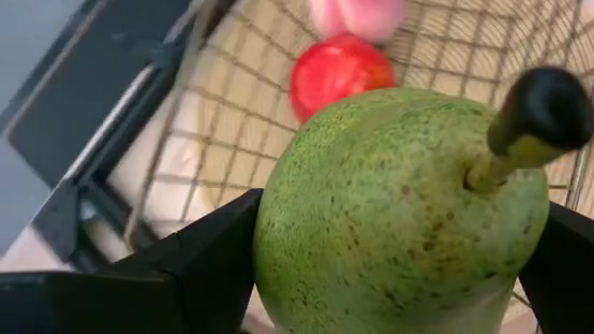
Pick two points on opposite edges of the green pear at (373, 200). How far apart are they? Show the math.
True span ≈ 6.5 cm
Edges: (262, 200), (548, 200)
Apparent span = 548 - 262 = 286 px
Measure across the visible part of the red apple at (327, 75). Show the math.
True span ≈ 7.7 cm
Edges: (288, 91), (382, 53)
Apparent span = √((382 - 288)² + (91 - 53)²) = 101 px
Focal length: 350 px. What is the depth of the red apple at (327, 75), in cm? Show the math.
Depth = focal length × true span / apparent span = 350 × 7.7 / 101 = 26.7 cm
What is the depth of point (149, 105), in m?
0.35
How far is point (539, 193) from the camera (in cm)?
6.8
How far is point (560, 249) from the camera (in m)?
0.08
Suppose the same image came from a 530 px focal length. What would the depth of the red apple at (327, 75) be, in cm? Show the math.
Depth = focal length × true span / apparent span = 530 × 7.7 / 101 = 40.4 cm
